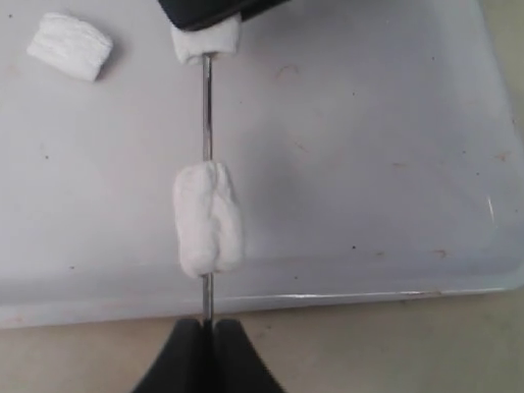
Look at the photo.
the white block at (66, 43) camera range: 19.1 centimetres
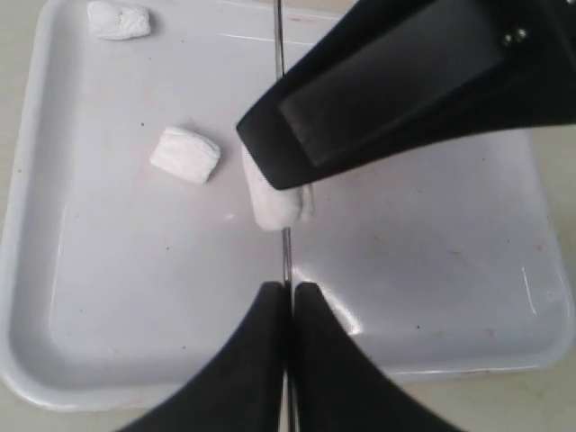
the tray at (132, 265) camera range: 18.0 centimetres
